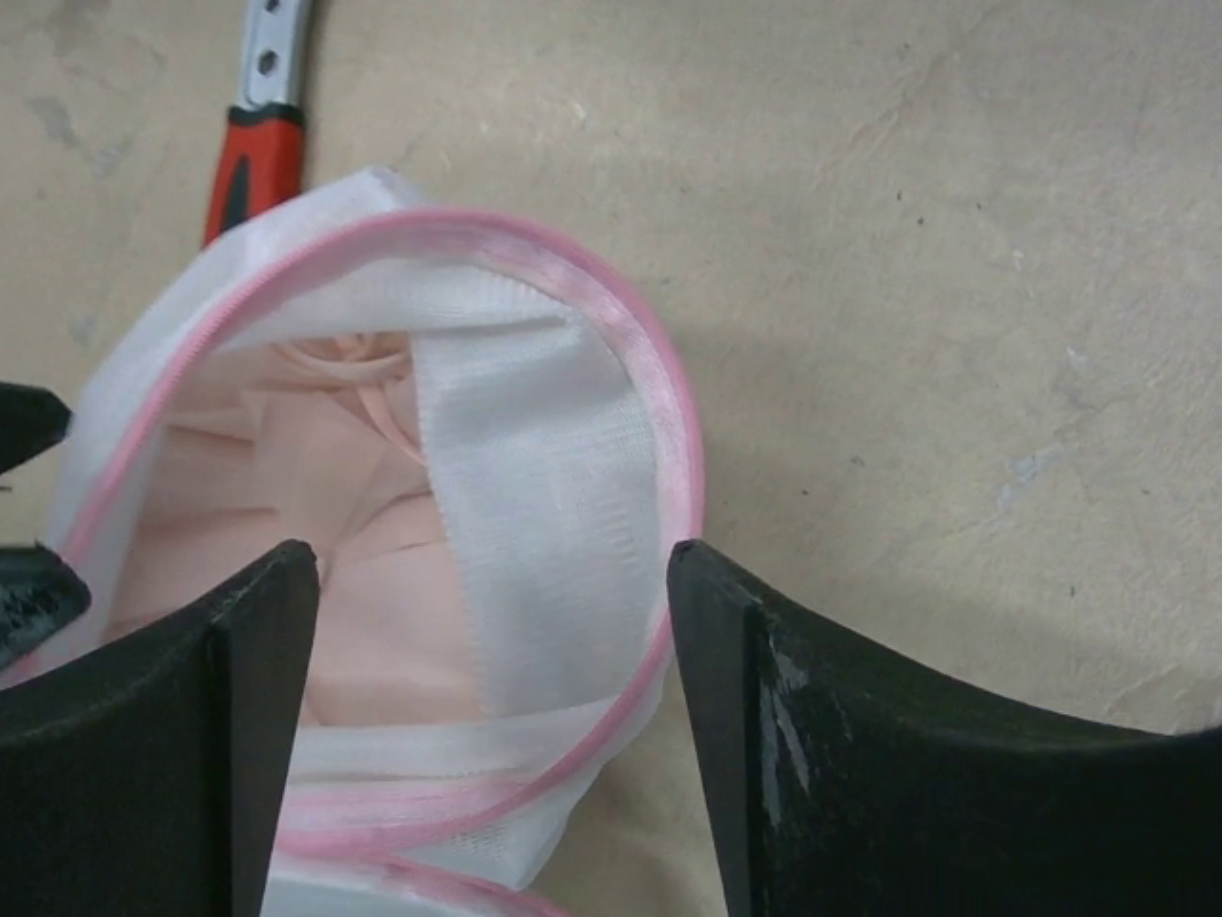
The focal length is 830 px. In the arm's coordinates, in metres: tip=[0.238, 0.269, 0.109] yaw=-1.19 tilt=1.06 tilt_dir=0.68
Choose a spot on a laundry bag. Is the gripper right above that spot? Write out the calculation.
Laundry bag: pixel (392, 390)
Where the gripper would land: (542, 555)
Error right in the image: about -0.037 m
Error up in the image: about 0.037 m
Image right, in the arm's axes = (cos(yaw), sin(yaw)) = (cos(-1.19), sin(-1.19)) = (0.372, -0.928)
Image up, in the arm's axes = (-sin(yaw), cos(yaw)) = (0.928, 0.372)
Move = error right * image right + error up * image up = -0.037 * (0.372, -0.928) + 0.037 * (0.928, 0.372) = (0.021, 0.048) m
Goal = tip + move = (0.238, 0.269) + (0.021, 0.048) = (0.259, 0.317) m
Length of the move = sqrt(0.021^2 + 0.048^2) = 0.052 m
Lined up (within 0.02 m)? 0.052 >= 0.02, so no
